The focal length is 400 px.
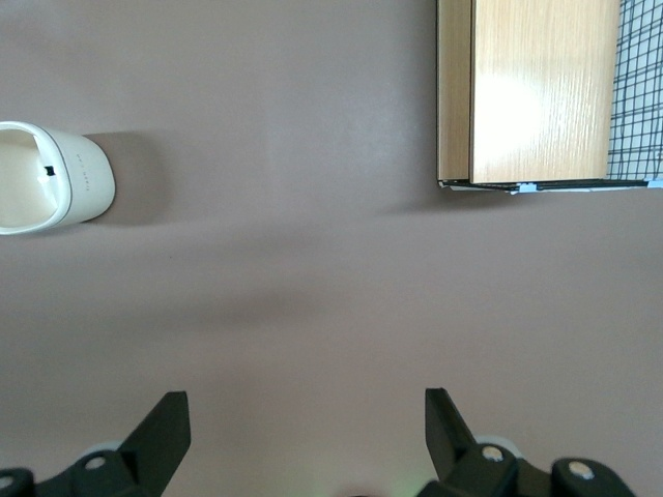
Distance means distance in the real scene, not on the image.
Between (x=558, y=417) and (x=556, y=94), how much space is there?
0.54 metres

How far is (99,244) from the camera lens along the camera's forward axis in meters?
0.62

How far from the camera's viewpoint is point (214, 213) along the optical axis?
616mm

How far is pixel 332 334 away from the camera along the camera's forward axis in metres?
0.65

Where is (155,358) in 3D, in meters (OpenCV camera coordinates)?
(-0.298, 0.181, 0.655)

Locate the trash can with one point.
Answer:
(47, 174)

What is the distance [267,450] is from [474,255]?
0.48 m

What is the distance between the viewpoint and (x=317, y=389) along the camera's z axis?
66.9 cm

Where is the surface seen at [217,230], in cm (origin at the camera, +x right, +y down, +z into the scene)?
(-18.5, -2.9, 62.1)

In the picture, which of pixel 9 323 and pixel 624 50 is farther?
pixel 9 323

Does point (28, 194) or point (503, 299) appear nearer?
point (28, 194)

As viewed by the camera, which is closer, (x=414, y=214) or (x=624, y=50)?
(x=624, y=50)

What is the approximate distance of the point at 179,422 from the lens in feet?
0.43

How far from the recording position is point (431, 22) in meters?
0.57

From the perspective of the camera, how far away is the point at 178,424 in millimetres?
131

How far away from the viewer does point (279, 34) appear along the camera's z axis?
57.2cm

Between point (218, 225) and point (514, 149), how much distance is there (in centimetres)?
42.8

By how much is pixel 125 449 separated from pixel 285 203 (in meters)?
0.53
